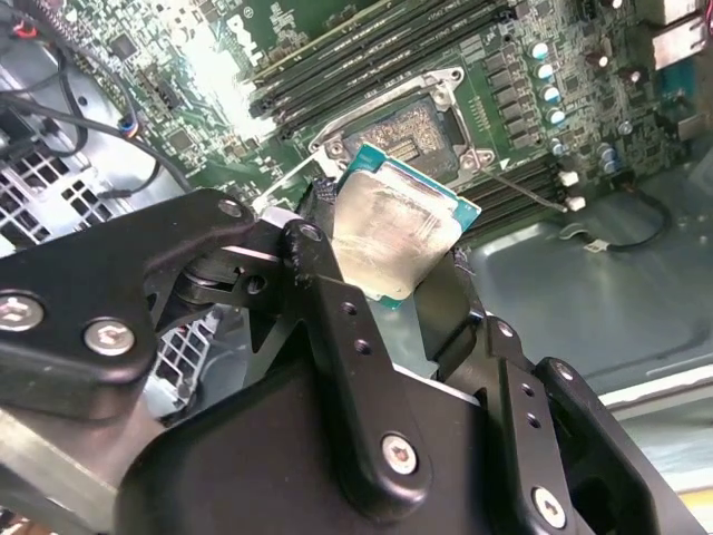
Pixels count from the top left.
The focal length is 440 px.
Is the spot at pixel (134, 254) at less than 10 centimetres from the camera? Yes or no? yes
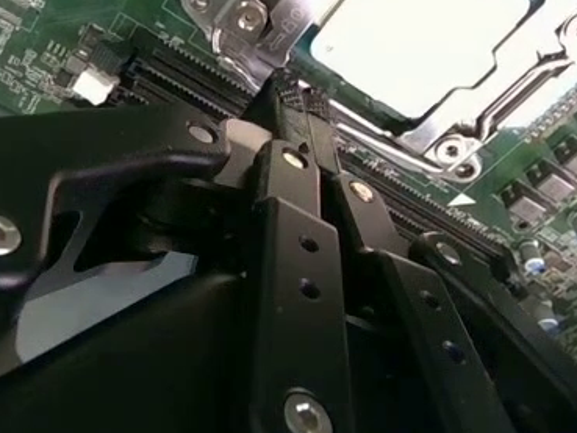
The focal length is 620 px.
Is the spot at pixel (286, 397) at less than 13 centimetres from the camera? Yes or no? yes
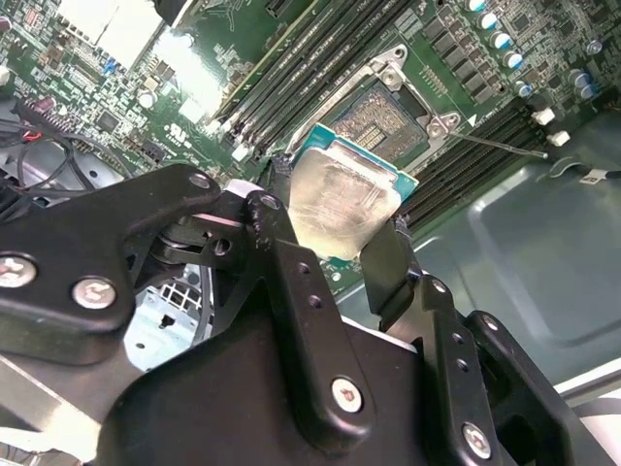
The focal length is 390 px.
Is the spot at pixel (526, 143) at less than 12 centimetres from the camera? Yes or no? no
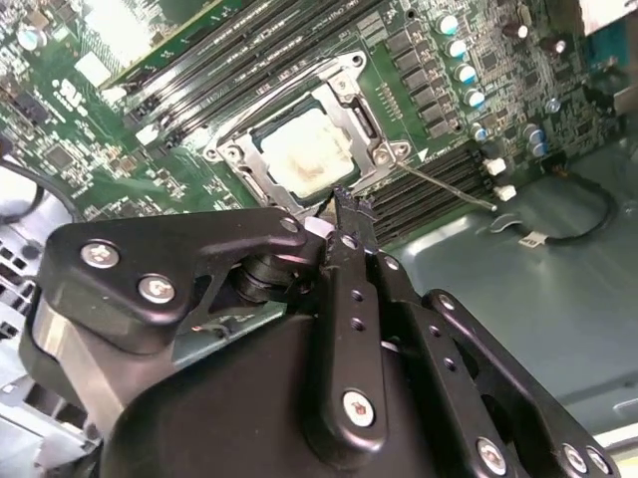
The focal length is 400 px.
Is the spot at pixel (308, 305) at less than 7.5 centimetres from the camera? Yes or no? no
